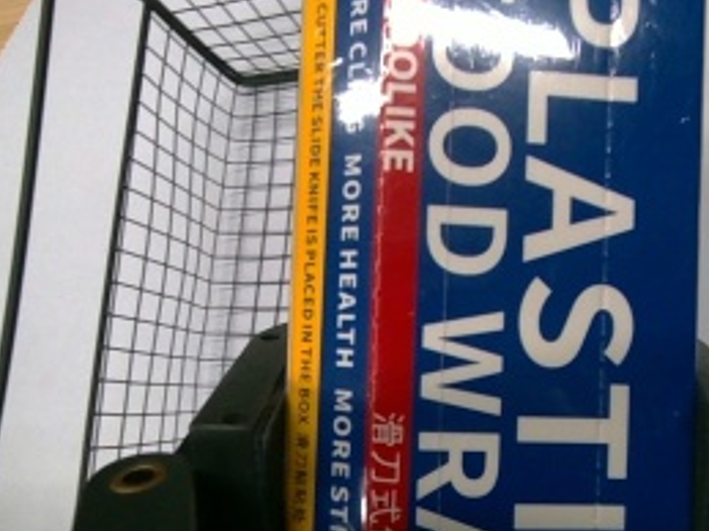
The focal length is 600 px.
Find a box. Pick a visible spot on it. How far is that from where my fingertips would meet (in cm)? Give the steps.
Where the fingertips would meet: pixel (464, 354), depth ≈ 11.2 cm
Box: pixel (488, 466), depth ≈ 6.5 cm
Ahead = object depth - fingertip depth = 6.5 - 11.2 = -4.7 cm
Right of the fingertips ≈ -0.1 cm
Down from the fingertips ≈ 0.9 cm
Total distance = √(ahead² + right² + down²) = √((-4.7)² + (-0.1)² + 0.9²) = 4.8 cm
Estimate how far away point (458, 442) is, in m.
0.065
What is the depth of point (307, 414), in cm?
6.6
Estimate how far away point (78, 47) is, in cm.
36.4
